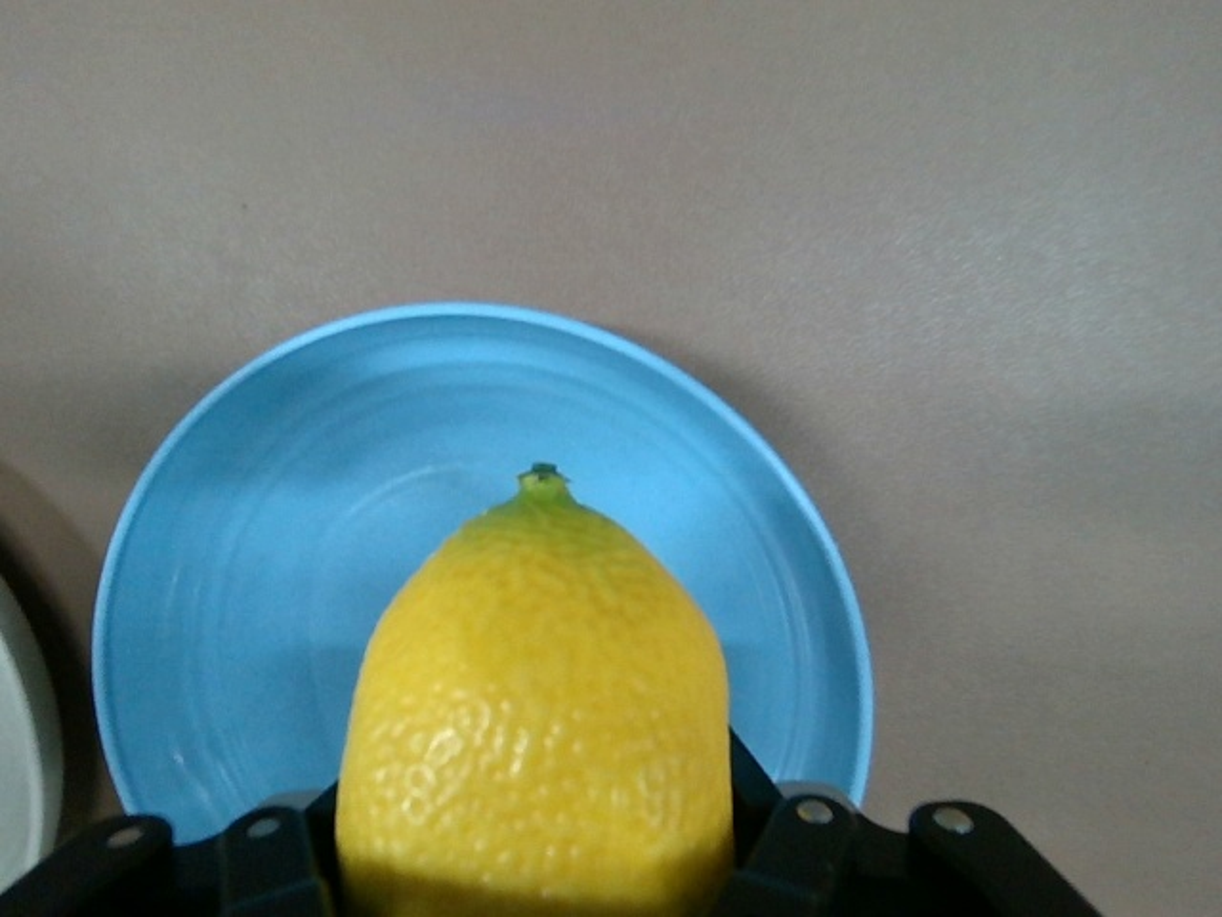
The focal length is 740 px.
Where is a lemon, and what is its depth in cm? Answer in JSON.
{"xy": [537, 765], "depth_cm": 9.1}
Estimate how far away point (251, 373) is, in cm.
17.6
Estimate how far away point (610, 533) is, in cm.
12.0
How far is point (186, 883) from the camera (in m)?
0.104
